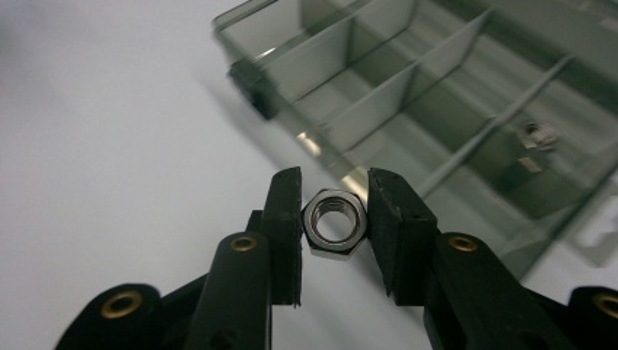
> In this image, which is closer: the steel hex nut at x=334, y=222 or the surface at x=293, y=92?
Closer: the steel hex nut at x=334, y=222
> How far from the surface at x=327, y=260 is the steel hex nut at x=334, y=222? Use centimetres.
I'd say 2.0 cm.
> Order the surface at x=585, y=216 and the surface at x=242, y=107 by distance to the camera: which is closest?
Closer: the surface at x=585, y=216
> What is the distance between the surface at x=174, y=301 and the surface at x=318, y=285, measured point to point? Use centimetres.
That's roughly 10.1 cm.
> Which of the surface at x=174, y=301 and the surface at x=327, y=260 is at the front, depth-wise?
The nearer one is the surface at x=174, y=301.
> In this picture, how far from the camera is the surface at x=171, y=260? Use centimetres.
That's 16.1 cm.
